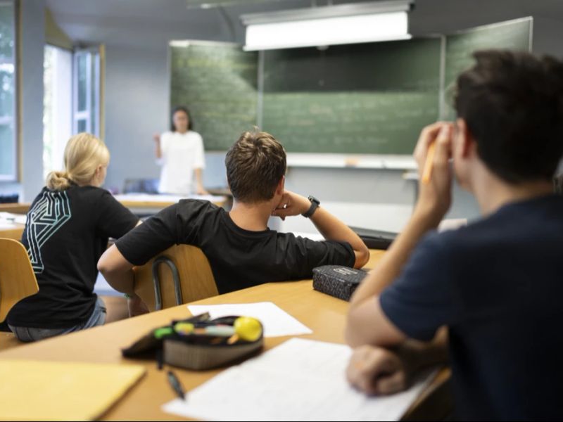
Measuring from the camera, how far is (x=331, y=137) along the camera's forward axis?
6.44 meters

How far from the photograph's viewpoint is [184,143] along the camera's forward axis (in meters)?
6.63

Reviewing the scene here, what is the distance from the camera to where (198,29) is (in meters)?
8.33

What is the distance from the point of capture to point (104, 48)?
8358 millimetres

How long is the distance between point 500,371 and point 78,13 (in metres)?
8.57

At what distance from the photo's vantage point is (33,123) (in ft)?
24.8

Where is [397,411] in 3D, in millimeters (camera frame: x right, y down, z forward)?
(162, 279, 820)

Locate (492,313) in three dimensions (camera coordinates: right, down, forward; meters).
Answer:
(0.27, 0.13, 0.74)

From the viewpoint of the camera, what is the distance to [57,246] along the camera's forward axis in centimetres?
234

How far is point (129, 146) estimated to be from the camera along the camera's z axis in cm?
856

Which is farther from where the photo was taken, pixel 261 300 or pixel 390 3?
pixel 390 3

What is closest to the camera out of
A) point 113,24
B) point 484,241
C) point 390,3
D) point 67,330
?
point 484,241

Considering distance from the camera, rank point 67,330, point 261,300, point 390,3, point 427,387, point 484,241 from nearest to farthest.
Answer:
1. point 484,241
2. point 427,387
3. point 261,300
4. point 67,330
5. point 390,3

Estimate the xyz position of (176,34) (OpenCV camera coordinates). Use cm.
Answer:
(-149, -250, 842)

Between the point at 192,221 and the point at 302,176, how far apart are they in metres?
4.90

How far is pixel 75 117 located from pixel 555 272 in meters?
8.78

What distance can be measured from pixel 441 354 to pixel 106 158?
6.48 ft

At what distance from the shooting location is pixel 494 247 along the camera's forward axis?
0.73 m

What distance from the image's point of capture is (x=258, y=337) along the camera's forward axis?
3.47ft

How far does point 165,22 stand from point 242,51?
83.1 inches

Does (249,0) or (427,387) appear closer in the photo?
(427,387)

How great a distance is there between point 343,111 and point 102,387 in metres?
5.70
